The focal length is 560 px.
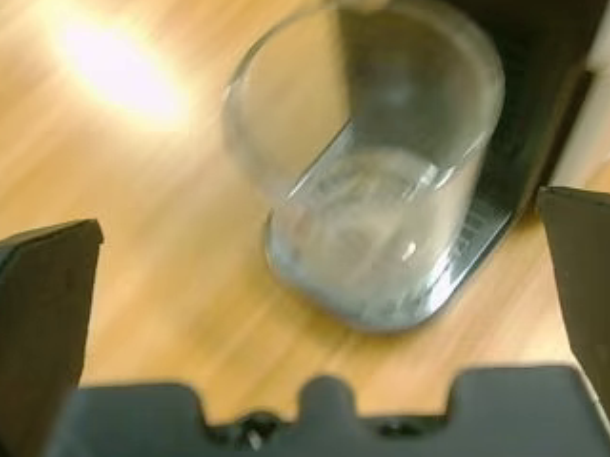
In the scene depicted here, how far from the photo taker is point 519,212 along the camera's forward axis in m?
0.219

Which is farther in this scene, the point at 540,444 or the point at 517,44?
the point at 517,44

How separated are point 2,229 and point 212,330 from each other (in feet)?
0.407

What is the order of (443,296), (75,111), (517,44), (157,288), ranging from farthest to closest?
(75,111), (157,288), (443,296), (517,44)

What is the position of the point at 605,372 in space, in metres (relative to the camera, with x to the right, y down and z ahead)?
(0.051, 0.024, 0.093)

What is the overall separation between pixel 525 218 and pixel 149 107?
199 millimetres

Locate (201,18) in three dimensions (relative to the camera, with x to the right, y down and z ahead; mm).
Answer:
(-60, -121, 334)

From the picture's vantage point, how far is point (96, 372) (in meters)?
0.241

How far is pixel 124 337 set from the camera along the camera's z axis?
247 mm

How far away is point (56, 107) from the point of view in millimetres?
317

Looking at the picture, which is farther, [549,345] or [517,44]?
[549,345]

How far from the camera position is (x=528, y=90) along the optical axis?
16.7 centimetres

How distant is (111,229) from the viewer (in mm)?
275

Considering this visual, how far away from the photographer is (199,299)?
0.821ft

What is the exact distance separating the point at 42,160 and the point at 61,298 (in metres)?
0.224

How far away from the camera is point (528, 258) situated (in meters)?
0.237

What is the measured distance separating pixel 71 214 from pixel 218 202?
0.074 m
